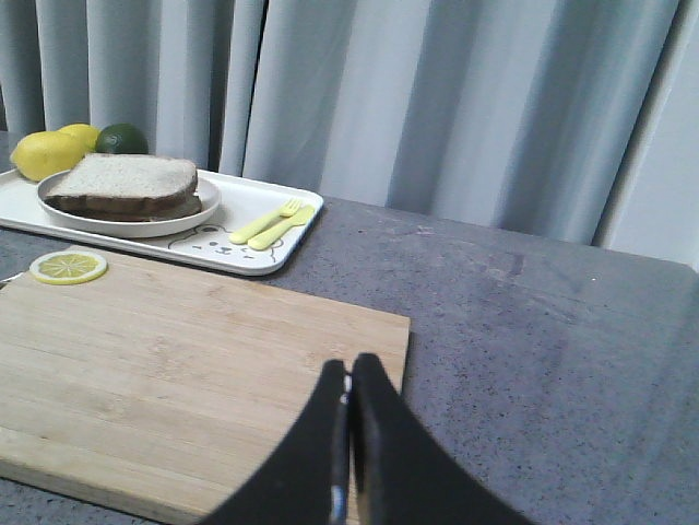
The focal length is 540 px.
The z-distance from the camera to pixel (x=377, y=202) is 80.8 cm.
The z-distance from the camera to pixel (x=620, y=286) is 65.5 cm.
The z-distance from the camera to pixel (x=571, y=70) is 71.6 cm.
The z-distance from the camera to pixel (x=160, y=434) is 31.8 cm.
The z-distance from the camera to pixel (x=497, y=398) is 41.9 cm.
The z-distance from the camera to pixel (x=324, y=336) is 43.4 cm.
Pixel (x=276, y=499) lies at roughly 6.6 cm from the camera.
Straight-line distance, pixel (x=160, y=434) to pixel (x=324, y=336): 15.3 cm.
